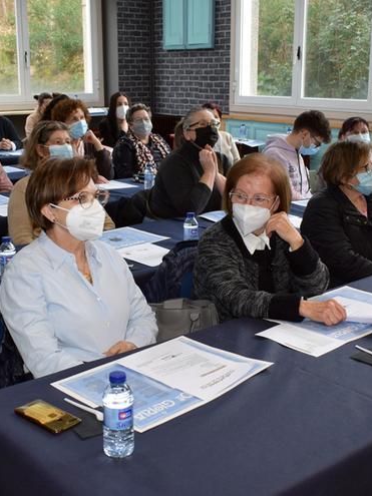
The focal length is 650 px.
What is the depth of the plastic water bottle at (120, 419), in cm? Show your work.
Endpoints: (117, 370), (119, 458)
Real size ≈ 16.5 cm
Size in the image = √((119 − 117)² + (458 − 370)²) = 88 px
Distance from the camera = focal length × real size ÷ size in the image = 650 × 16.5 ÷ 88 = 121.9 cm
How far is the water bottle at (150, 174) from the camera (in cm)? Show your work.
Endpoints: (152, 163), (147, 189)
Real size ≈ 19.0 cm
Size in the image = √((152 − 147)² + (189 − 163)²) = 26 px
Distance from the camera = focal length × real size ÷ size in the image = 650 × 19.0 ÷ 26 = 475.0 cm
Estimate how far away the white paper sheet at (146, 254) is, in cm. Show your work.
Endpoints: (119, 249), (160, 263)
Real size ≈ 19.3 cm
Size in the image = √((160 − 119)² + (263 − 249)²) = 43 px
Distance from the camera = focal length × real size ÷ size in the image = 650 × 19.3 ÷ 43 = 291.7 cm
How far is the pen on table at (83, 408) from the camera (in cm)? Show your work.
Endpoints: (64, 397), (103, 419)
Real size ≈ 9.4 cm
Size in the image = √((103 − 64)² + (419 − 397)²) = 45 px
Distance from the camera = focal length × real size ÷ size in the image = 650 × 9.4 ÷ 45 = 135.8 cm
